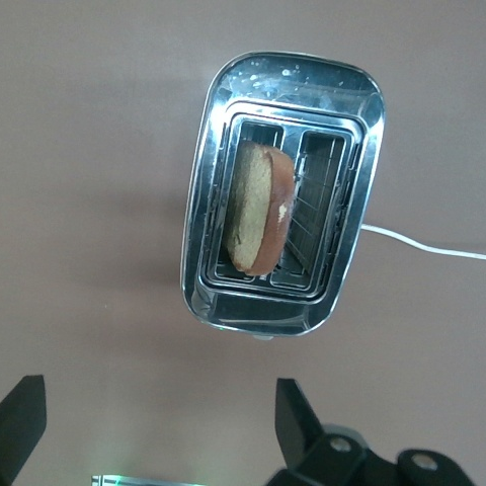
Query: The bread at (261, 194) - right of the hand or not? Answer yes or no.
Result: yes
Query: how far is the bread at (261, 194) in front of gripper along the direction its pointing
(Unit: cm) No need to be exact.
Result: 15
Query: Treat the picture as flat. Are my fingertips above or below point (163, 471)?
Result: above
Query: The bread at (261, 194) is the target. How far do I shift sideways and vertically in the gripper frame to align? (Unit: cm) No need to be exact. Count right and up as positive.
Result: (7, 8)
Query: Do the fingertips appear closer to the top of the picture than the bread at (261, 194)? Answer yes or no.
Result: no
